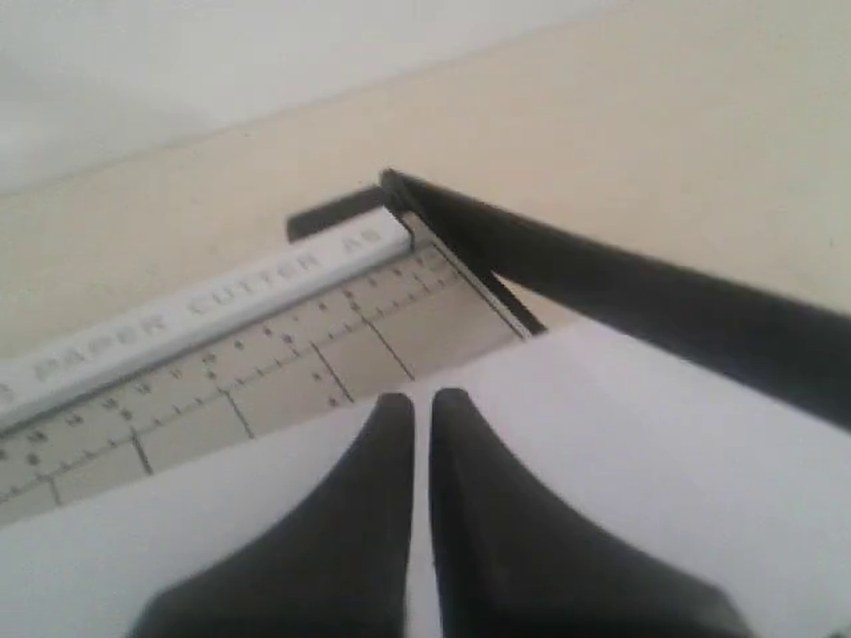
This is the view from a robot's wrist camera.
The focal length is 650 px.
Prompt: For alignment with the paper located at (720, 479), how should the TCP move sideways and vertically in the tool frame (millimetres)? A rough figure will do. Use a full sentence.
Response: The sideways and vertical offset from the gripper's axis to the paper located at (720, 479) is 85 mm right and 48 mm down.

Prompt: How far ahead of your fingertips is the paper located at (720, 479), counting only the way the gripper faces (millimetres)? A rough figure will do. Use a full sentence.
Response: To be level with the paper located at (720, 479), the gripper must still advance 61 mm.

